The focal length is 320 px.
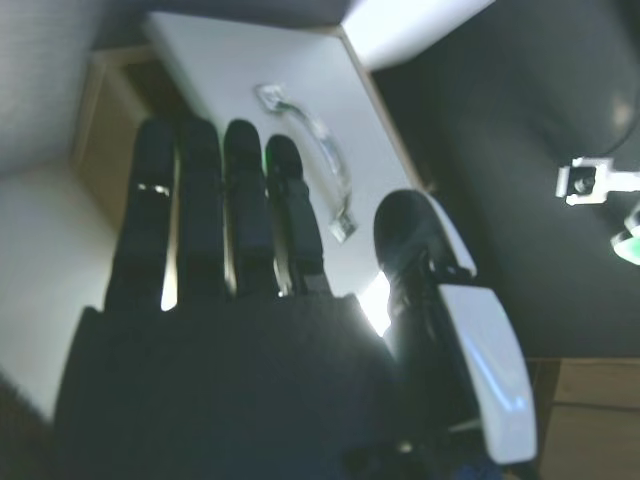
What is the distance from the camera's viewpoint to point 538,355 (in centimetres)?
93.0

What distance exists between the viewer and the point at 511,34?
65.4 cm

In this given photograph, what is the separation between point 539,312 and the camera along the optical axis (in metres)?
0.876

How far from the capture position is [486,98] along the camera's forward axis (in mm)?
732

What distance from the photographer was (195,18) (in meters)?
0.220

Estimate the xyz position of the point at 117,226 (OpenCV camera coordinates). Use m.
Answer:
(-0.237, -0.037, 0.364)

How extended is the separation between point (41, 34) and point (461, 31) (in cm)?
80.7

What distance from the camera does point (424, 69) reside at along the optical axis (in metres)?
0.770

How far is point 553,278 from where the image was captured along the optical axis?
822mm

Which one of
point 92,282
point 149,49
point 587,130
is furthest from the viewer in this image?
point 587,130

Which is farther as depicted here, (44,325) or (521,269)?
(521,269)

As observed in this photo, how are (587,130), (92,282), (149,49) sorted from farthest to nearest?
1. (587,130)
2. (92,282)
3. (149,49)

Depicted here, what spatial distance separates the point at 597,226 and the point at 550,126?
26.3 centimetres

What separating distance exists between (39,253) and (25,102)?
0.526 ft

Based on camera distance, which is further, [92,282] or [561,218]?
[561,218]

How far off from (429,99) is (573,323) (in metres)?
0.714

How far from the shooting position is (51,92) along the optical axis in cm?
22.2

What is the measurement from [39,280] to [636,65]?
1022 mm

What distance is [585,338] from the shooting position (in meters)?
0.840

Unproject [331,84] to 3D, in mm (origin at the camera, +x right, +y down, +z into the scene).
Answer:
(10, -182, 331)

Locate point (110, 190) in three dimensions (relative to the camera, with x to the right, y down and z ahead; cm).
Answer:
(-21.6, -6.9, 31.9)

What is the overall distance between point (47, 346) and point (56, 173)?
0.183m
